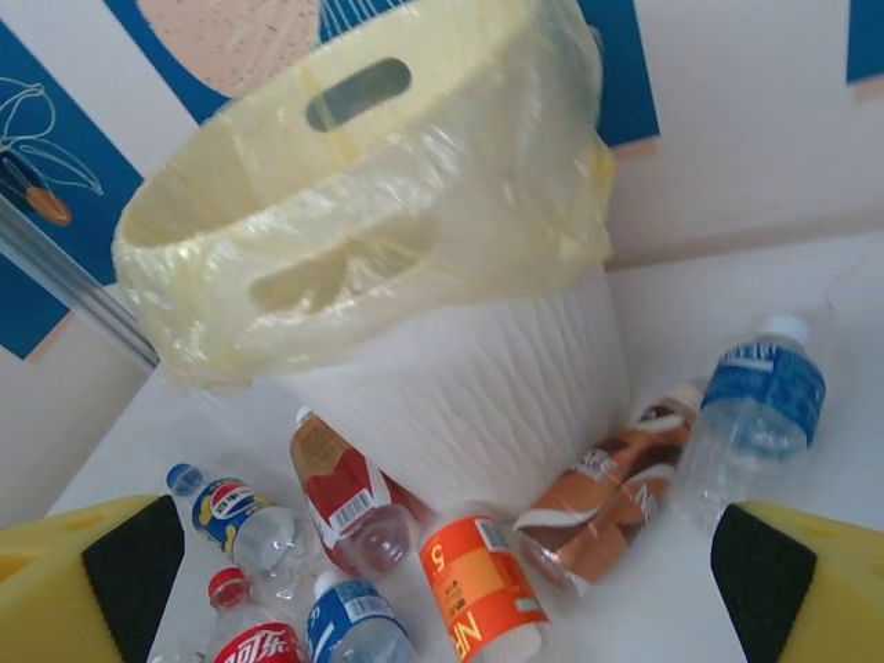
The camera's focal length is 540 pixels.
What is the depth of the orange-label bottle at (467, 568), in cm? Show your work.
Real span ≈ 7.4 cm
Edges: (446, 524), (501, 635)
Apparent span = √((501 - 446)² + (635 - 524)²) = 124 px
Depth = focal length · real span / apparent span = 540 · 7.4 / 124 = 32.2 cm
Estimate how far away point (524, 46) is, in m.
0.22
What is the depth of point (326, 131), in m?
0.43
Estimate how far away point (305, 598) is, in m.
0.41
